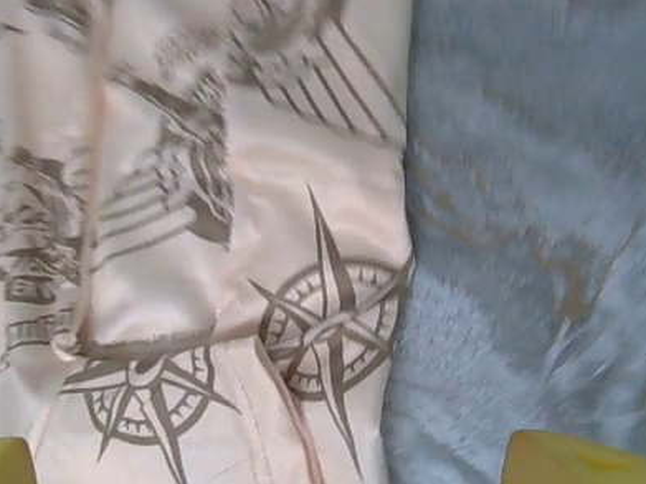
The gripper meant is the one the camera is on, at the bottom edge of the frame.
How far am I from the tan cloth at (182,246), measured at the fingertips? about 198 millimeters
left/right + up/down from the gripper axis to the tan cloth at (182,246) 36 millimeters to the left; 60 millimeters down
